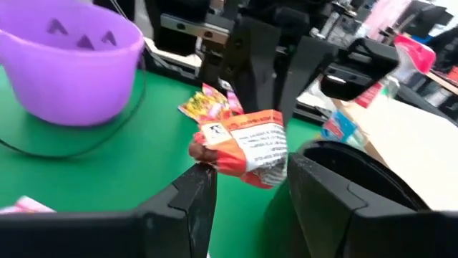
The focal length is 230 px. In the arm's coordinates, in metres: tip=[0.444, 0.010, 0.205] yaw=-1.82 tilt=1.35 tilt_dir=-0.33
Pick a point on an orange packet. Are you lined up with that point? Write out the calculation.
Orange packet: pixel (245, 136)
Spot straight below the gripper: (250, 167)
Offset right in the picture ≈ -0.008 m
Offset up in the picture ≈ 0.005 m
Picture right, in the arm's axes = (cos(yaw), sin(yaw)) = (cos(-1.82), sin(-1.82)) = (-0.247, -0.969)
Picture up, in the arm's axes = (-sin(yaw), cos(yaw)) = (0.969, -0.247)
Move = offset right × picture right + offset up × picture up = -0.008 × (-0.247, -0.969) + 0.005 × (0.969, -0.247) = (0.007, 0.007) m
Target = tip + move = (0.444, 0.010) + (0.007, 0.007) = (0.451, 0.017) m
Length of the move = √(0.007² + 0.007²) = 0.010 m
Lined up (within 0.02 m)? 0.010 < 0.02, so yes
